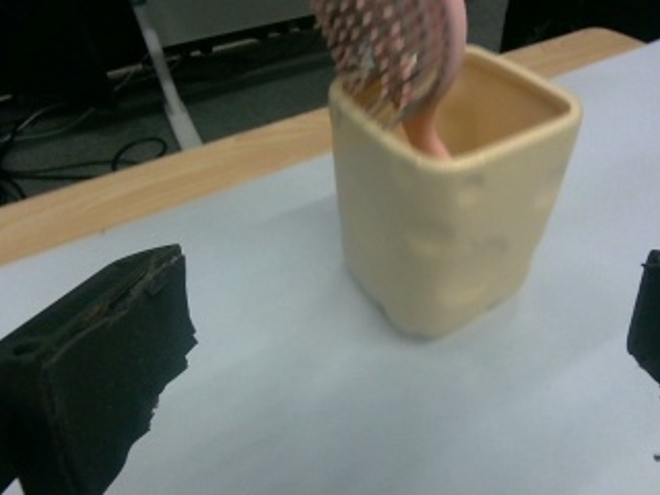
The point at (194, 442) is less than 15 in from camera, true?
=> yes
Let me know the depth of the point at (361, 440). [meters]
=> roughly 0.195 m
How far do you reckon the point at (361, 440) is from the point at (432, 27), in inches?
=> roughly 6.5 in
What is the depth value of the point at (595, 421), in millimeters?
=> roughly 189 mm
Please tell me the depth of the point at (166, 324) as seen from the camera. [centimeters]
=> roughly 8.1 cm
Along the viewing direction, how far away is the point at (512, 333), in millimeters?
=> roughly 224 mm
